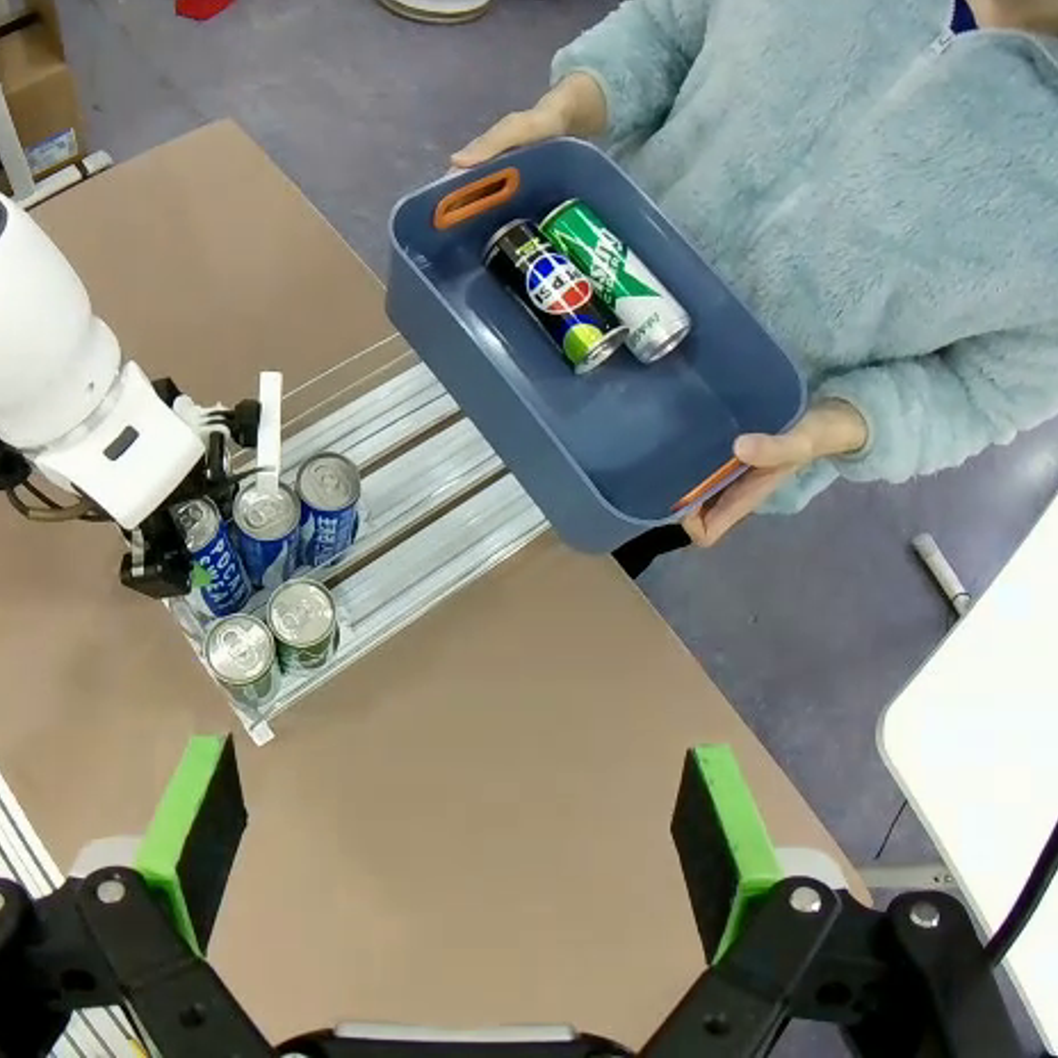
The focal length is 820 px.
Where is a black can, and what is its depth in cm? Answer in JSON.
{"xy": [525, 261], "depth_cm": 61.3}
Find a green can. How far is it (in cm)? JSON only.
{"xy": [657, 322], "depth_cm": 59.8}
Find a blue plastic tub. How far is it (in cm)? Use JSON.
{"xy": [616, 448], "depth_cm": 62.4}
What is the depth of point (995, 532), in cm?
203.3
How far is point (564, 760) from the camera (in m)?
0.72
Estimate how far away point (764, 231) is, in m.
0.60
